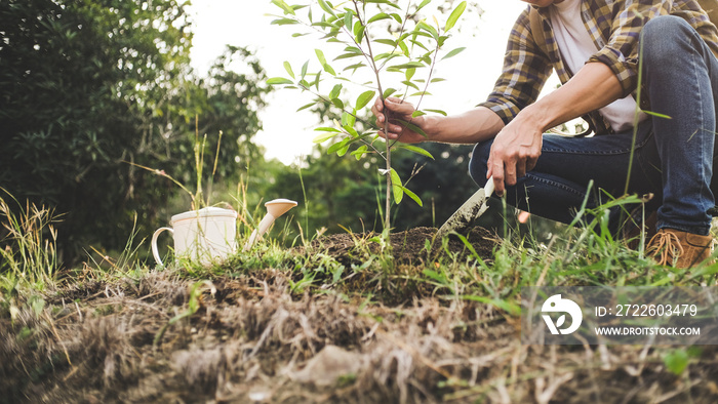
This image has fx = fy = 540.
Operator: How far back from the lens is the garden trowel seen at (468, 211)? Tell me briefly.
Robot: That's 1265 mm.
